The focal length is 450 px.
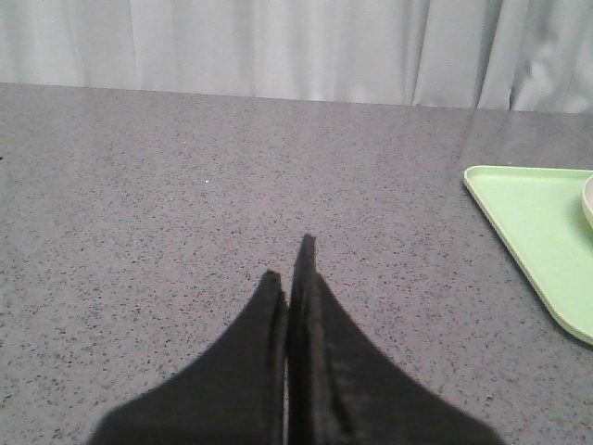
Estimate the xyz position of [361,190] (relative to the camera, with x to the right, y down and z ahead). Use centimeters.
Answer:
(7.3, -1.3, 51.2)

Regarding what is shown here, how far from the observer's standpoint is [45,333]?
317 millimetres

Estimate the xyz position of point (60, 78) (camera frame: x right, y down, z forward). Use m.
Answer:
(-0.374, -0.195, 0.725)

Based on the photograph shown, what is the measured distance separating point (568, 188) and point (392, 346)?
353mm

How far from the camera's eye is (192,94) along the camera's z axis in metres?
0.742

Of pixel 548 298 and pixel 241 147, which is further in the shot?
pixel 241 147

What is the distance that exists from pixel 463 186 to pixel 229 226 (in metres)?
0.281

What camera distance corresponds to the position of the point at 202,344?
1.039 feet

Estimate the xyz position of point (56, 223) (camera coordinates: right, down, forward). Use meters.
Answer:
(-0.223, 0.020, 0.424)

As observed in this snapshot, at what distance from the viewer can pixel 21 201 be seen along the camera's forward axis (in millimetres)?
452

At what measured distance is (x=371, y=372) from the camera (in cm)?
7.2

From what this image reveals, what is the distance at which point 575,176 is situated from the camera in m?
0.558

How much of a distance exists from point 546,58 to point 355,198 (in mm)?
458

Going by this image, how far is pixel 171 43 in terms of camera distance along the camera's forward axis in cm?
70.1

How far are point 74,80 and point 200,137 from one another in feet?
0.909

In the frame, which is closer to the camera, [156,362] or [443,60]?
[156,362]

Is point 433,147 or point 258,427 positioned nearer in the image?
point 258,427

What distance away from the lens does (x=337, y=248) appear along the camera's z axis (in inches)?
16.45

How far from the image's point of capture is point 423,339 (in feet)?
1.089

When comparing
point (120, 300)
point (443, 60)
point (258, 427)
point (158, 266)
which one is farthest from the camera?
point (443, 60)

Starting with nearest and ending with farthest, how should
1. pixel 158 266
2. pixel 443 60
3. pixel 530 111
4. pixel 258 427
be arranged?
pixel 258 427
pixel 158 266
pixel 443 60
pixel 530 111

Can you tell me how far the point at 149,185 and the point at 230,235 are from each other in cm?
12.8

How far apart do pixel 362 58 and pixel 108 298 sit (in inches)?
21.12
